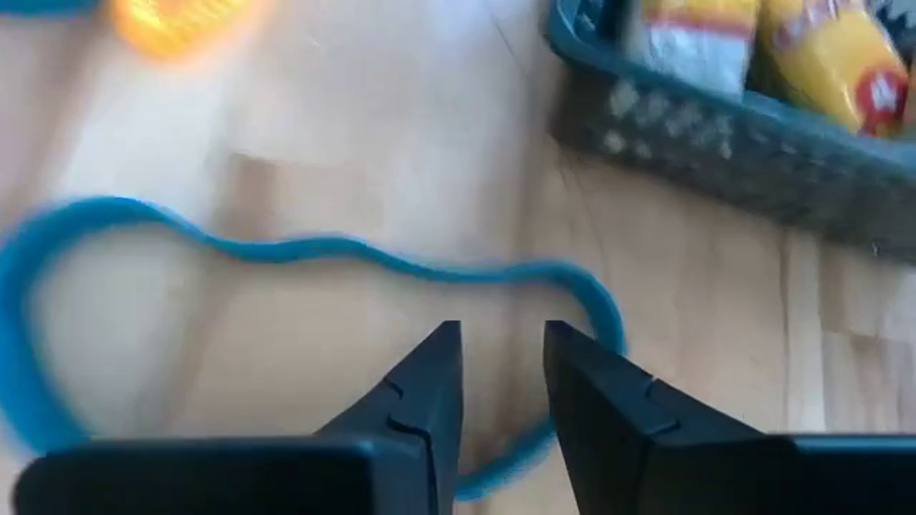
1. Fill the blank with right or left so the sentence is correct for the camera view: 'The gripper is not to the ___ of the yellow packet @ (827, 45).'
right
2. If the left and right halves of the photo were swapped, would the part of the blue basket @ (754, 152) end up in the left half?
yes
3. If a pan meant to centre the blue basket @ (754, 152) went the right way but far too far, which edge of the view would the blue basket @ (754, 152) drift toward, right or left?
left
